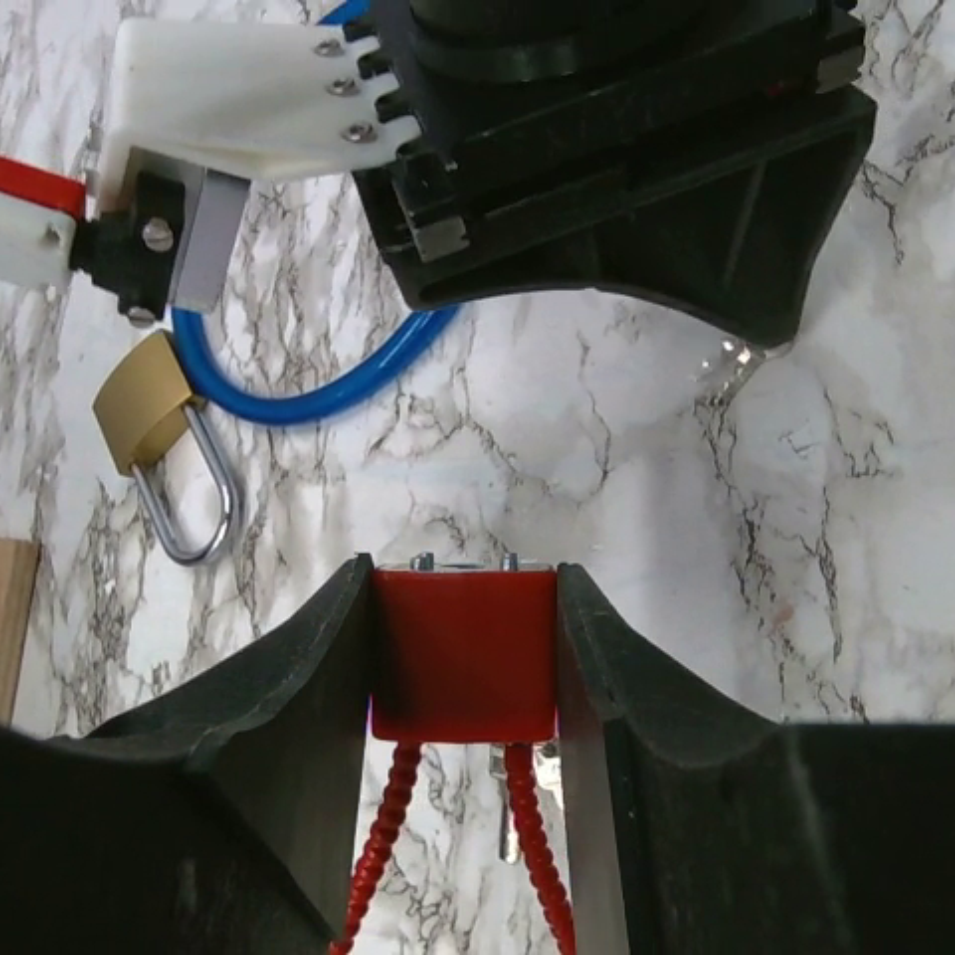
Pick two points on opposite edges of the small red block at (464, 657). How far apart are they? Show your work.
Actual span ≈ 3.0 cm
Opposite edges: (464, 572), (464, 743)
Span in pixels = 743 - 572 = 171 px
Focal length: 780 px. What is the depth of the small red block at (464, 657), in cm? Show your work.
Depth = focal length · actual span / span in pixels = 780 · 3.0 / 171 = 13.7 cm
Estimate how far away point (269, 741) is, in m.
0.073
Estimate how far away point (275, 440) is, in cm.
33.2
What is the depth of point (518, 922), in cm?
24.4
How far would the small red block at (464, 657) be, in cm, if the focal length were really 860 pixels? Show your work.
Depth = focal length · actual span / span in pixels = 860 · 3.0 / 171 = 15.1 cm
